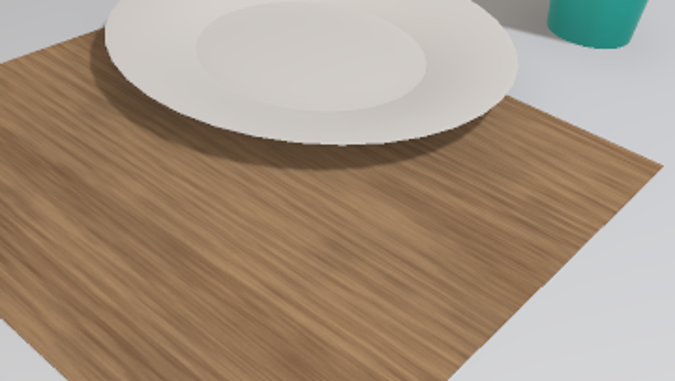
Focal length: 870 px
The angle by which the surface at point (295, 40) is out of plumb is 90°.
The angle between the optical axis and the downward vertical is 54°.
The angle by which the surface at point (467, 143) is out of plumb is 90°.
